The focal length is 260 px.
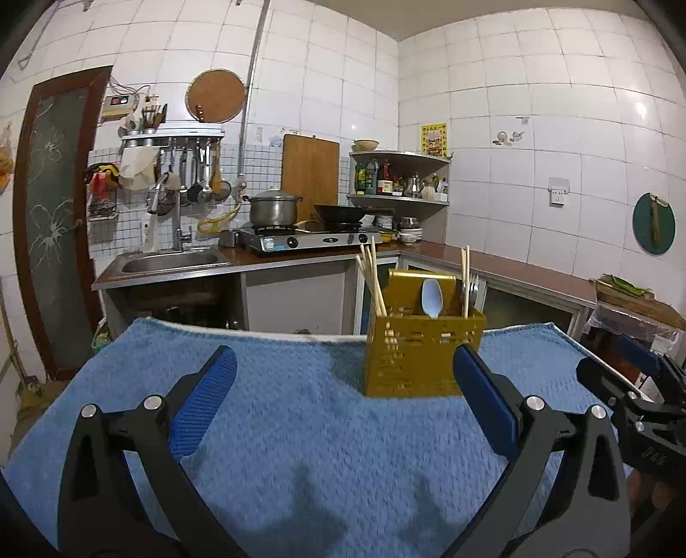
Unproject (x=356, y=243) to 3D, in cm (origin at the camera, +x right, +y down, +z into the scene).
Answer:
(7.2, -16.2, 140.5)

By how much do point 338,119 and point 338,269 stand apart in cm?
115.8

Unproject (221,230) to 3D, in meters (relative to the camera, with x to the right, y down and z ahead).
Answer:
(-0.696, -0.250, 1.395)

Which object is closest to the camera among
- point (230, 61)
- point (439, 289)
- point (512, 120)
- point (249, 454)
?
point (249, 454)

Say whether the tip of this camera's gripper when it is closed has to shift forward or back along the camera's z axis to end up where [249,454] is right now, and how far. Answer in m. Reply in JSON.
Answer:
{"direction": "forward", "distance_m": 0.097}

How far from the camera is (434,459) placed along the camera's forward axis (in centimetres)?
23.1

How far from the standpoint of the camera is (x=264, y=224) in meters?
1.222

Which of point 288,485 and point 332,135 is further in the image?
point 332,135

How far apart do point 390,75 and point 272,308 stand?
7.234 ft

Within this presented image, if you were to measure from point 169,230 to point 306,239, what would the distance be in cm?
78.4

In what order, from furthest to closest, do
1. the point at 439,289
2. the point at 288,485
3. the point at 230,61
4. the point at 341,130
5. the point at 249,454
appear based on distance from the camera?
the point at 341,130, the point at 230,61, the point at 439,289, the point at 249,454, the point at 288,485

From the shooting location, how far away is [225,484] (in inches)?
7.12

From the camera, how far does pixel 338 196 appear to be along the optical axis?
185.4 centimetres

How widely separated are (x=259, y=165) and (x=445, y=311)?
1.458 m

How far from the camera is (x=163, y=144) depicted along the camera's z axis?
3.364ft

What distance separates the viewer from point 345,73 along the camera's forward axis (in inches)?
64.11

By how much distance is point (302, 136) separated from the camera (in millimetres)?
1562

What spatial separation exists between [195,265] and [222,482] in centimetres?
95.2

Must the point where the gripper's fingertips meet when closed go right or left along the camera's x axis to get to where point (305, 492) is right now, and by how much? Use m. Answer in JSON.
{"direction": "left", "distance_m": 0.036}

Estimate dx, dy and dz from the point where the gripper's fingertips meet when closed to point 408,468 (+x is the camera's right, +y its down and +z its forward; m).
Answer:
(0.070, 0.174, 0.092)

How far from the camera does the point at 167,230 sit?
47.62 inches

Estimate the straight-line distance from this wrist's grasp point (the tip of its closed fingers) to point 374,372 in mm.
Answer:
227

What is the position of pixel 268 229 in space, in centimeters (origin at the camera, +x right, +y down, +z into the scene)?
(-36.5, -21.9, 125.7)

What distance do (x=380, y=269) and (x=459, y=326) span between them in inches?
45.80

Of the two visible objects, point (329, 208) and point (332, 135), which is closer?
point (329, 208)

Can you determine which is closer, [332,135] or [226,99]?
[226,99]

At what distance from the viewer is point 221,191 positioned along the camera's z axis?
1307 millimetres
